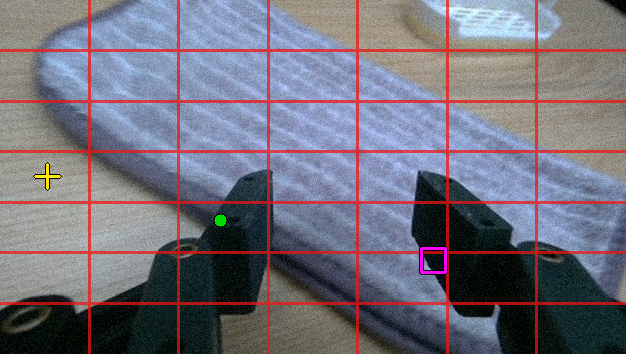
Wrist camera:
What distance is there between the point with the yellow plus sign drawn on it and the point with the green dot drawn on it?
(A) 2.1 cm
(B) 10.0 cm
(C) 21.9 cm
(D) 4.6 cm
B
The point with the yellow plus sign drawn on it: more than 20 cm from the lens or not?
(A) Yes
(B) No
B
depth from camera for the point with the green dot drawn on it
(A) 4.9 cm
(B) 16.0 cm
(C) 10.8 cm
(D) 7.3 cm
D
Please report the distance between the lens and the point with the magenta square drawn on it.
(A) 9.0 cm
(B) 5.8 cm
A
